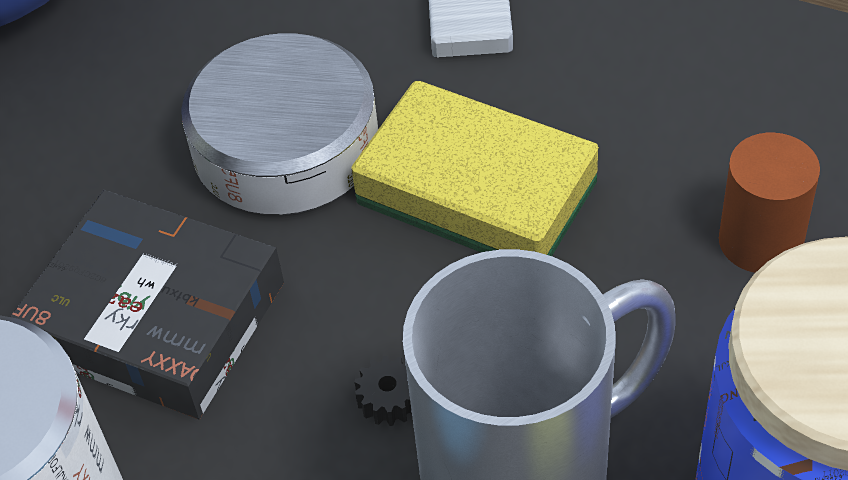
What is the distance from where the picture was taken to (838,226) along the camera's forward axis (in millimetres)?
653

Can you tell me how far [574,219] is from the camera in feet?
2.18

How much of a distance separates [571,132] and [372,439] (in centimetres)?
17.9

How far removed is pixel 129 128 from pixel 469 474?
0.29 m

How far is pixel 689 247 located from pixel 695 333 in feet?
0.14

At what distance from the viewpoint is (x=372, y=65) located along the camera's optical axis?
72.9 centimetres

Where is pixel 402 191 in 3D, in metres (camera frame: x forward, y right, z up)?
(0.650, -0.009, 0.021)

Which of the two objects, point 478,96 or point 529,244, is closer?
point 529,244

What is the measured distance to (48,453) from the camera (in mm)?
484

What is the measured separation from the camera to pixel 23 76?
2.422 ft

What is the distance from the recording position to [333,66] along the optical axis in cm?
68.1

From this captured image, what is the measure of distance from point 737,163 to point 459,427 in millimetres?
194

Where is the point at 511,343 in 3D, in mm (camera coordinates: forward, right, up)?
(558, 32, -38)

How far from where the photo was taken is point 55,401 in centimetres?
49.2

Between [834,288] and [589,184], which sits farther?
[589,184]

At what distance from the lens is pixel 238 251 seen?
0.63 m

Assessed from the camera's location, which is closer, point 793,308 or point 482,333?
point 793,308
